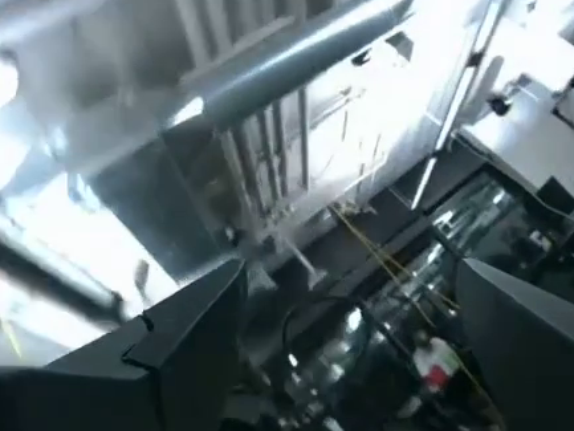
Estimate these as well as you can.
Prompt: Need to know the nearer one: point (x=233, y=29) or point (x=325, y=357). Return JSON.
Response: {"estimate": "point (x=233, y=29)"}

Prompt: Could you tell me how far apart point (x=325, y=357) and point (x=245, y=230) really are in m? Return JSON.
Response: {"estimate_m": 1.54}

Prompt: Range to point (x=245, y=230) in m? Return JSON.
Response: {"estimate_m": 4.00}

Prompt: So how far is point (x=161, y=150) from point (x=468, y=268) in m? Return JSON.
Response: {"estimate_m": 2.38}

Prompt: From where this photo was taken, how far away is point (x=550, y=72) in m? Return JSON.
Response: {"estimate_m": 4.31}

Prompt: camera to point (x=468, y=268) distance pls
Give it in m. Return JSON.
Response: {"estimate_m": 0.10}

